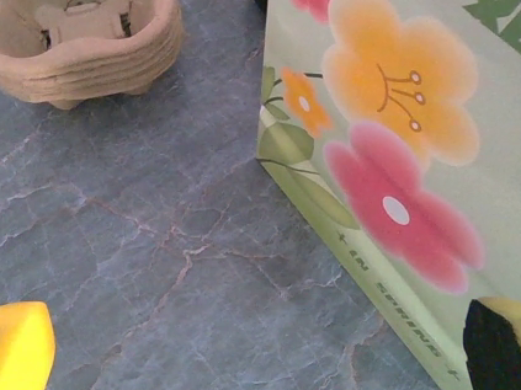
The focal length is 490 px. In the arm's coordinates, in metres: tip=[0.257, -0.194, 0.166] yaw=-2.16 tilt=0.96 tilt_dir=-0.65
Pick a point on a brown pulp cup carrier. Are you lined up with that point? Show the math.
Brown pulp cup carrier: at (72, 21)
Where the gripper would land, going straight down: (229, 375)
Error right in the image ~ -0.097 m
Error up in the image ~ 0.189 m
Image right, in the arm's axes = (cos(yaw), sin(yaw)) = (cos(-2.16), sin(-2.16)) = (-0.556, -0.831)
Image up, in the arm's axes = (-sin(yaw), cos(yaw)) = (0.831, -0.556)
Move = error right * image right + error up * image up = -0.097 * (-0.556, -0.831) + 0.189 * (0.831, -0.556) = (0.211, -0.024) m
Target = tip + move = (0.257, -0.194) + (0.211, -0.024) = (0.468, -0.218) m
Distance to move = sqrt(0.211**2 + (-0.024)**2) = 0.212 m
Lined up (within 0.02 m)? 0.212 >= 0.02, so no
